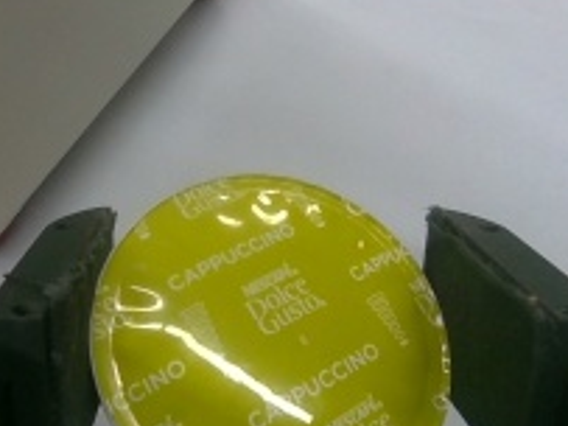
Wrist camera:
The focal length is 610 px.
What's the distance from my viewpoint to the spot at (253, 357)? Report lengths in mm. Looks like 82 millimetres.
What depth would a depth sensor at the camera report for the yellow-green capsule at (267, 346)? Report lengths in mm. Approximately 83 millimetres.
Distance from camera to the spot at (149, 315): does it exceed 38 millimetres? Yes
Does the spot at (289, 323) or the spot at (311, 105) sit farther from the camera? The spot at (311, 105) is more distant.
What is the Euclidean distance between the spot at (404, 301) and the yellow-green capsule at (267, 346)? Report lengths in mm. roughly 21 millimetres
